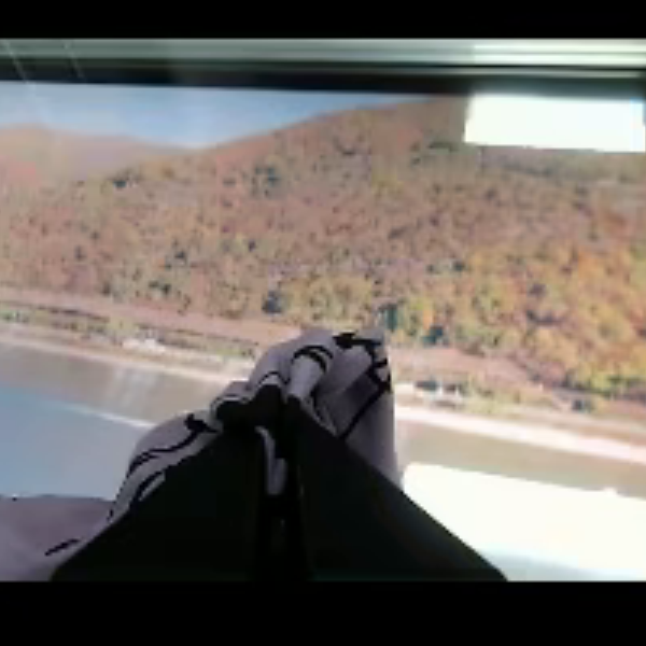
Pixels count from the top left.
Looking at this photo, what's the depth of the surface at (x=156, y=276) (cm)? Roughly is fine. Somewhere near 90cm.
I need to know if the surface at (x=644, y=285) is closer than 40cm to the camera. no
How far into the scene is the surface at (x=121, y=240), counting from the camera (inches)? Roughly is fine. The camera is 37in from the surface at (x=121, y=240).
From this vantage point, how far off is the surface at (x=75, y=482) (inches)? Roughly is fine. Maybe 29in.
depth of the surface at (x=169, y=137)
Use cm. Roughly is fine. About 106cm.
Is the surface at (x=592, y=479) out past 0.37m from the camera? yes
